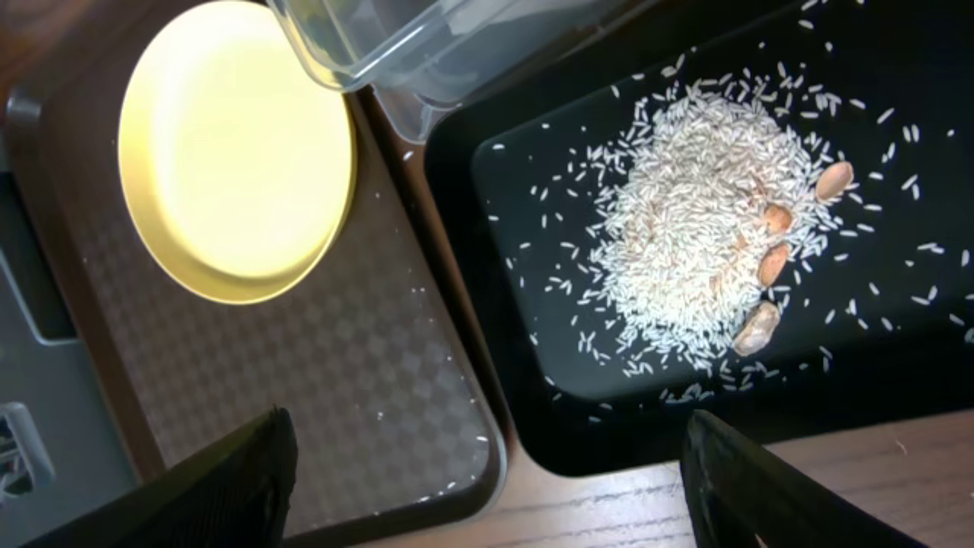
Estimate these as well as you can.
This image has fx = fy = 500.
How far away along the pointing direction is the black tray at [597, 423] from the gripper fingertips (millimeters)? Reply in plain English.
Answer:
Looks like 139 millimetres.
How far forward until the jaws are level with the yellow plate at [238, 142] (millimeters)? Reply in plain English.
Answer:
255 millimetres.
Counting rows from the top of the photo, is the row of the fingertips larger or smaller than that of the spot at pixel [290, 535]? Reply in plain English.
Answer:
The row number is smaller for the fingertips.
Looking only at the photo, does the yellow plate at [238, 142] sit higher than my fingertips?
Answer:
Yes.
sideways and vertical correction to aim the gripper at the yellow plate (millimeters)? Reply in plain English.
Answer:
162 millimetres to the left and 15 millimetres up in the gripper's own frame.
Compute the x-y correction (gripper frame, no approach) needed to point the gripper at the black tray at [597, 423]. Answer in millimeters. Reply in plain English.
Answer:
In the gripper's frame, pointing the fingers straight at the black tray at [597, 423] calls for a shift of 62 millimetres to the right and 116 millimetres down.
